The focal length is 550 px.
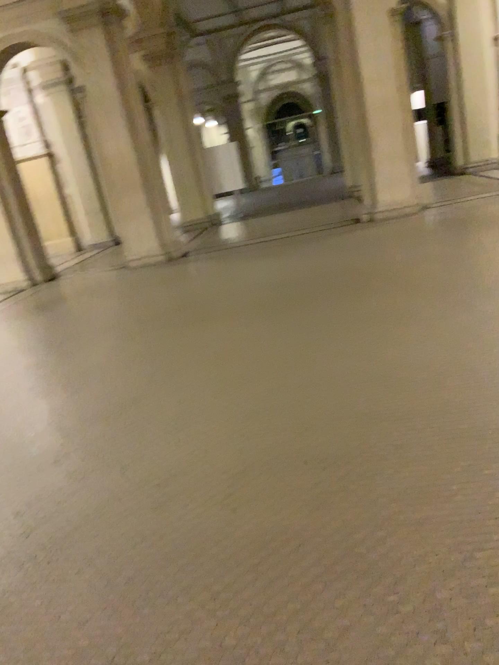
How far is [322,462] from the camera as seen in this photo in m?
2.58

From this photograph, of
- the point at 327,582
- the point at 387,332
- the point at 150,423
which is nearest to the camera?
the point at 327,582

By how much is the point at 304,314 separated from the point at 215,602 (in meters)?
3.16

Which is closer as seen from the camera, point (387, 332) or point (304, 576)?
point (304, 576)

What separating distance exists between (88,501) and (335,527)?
126 centimetres

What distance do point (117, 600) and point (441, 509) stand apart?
1242 mm

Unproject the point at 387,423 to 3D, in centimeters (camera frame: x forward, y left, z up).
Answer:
(280, -70, -50)

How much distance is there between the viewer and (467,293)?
14.5 feet

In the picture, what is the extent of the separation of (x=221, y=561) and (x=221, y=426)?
114cm

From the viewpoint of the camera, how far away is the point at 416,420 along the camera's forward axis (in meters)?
2.75

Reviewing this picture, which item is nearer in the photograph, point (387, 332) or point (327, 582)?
point (327, 582)

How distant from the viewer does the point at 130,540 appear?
232 cm

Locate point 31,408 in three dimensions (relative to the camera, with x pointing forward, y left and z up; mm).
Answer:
(4109, 1611, -613)

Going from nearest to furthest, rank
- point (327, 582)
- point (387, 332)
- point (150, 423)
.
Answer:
point (327, 582) < point (150, 423) < point (387, 332)

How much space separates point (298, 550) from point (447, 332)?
2.22m

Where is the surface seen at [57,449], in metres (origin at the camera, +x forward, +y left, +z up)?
(3.34, 1.15, -0.75)

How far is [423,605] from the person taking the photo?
66.6 inches

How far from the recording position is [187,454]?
9.61ft

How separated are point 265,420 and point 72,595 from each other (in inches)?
54.1

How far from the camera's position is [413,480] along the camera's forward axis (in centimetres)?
229

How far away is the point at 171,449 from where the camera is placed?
3023 millimetres

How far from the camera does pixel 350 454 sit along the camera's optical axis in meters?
2.59

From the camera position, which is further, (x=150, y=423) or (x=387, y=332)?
(x=387, y=332)
